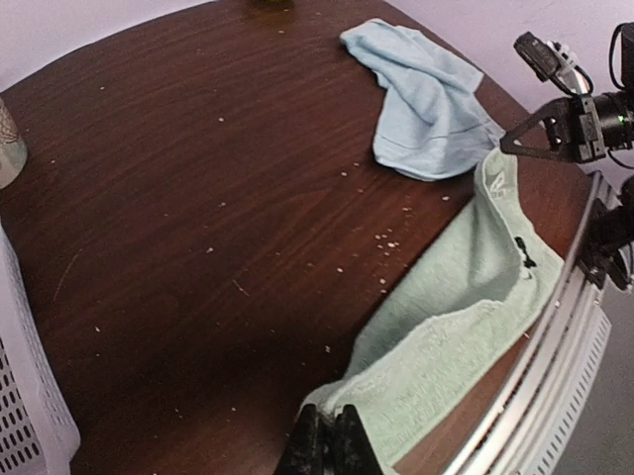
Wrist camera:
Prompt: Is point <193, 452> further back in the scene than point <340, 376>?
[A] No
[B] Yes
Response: A

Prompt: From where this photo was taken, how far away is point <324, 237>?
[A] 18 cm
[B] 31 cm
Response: B

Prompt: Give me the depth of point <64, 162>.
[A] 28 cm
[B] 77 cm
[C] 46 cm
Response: A

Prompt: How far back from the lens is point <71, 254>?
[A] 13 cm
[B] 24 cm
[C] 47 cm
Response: B

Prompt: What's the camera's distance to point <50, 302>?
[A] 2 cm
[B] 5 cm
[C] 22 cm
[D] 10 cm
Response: C

